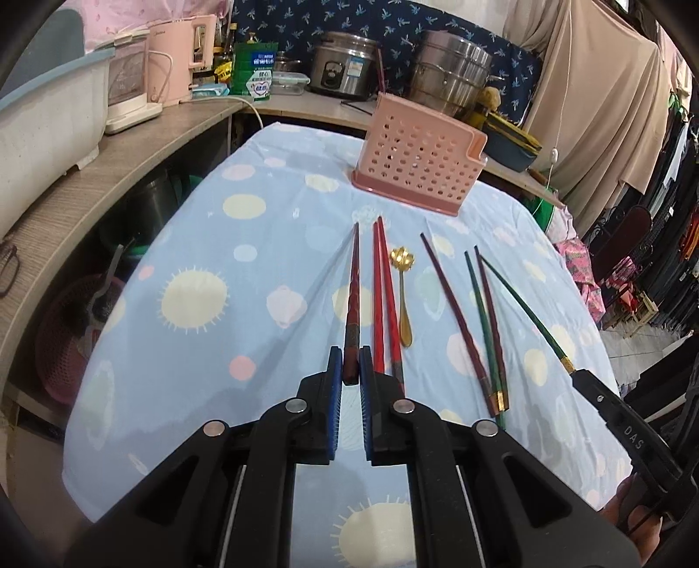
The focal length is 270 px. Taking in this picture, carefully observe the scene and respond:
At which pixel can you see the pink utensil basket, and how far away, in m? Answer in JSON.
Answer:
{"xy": [418, 168], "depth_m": 0.356}

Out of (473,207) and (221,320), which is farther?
(473,207)

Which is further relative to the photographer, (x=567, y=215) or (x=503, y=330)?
(x=567, y=215)

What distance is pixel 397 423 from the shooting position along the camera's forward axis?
7.0 cm

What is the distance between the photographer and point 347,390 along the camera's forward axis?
0.190 metres

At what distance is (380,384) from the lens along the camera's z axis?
0.292 ft

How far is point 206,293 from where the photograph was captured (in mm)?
209

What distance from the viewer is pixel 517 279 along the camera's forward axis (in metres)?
0.344

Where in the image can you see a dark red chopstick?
(352,302)

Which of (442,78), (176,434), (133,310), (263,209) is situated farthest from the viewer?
(442,78)

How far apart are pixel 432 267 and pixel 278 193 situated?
0.698 ft

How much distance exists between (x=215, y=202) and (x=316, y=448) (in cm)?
30.8

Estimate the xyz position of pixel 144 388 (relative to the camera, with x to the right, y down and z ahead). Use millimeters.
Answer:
(-151, 77, 143)

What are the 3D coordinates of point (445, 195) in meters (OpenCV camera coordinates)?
(0.150, -0.139, 0.390)

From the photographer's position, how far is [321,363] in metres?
0.199

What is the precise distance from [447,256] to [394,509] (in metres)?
0.286

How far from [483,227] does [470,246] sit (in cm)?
9.2

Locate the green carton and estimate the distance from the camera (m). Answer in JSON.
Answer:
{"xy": [254, 72], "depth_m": 0.521}

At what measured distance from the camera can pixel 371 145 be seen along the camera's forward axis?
0.338m

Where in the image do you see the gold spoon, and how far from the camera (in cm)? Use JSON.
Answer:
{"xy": [406, 334], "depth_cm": 23.5}

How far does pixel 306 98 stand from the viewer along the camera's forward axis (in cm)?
71.7
